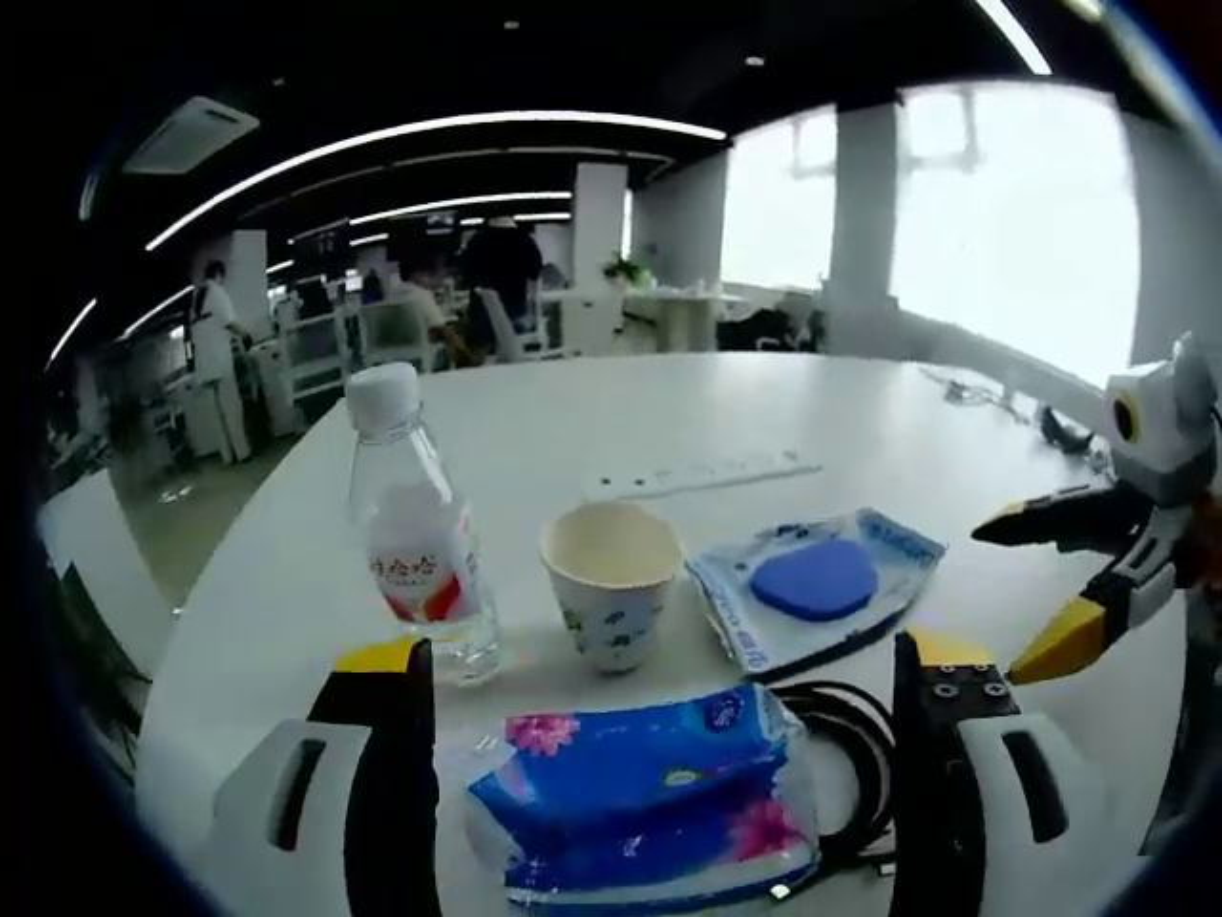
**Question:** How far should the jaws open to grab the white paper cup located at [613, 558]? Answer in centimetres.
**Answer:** 6 centimetres

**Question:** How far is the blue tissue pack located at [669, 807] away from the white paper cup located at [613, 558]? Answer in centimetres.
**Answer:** 14 centimetres

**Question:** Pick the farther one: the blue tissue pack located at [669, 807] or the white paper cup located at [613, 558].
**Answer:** the white paper cup

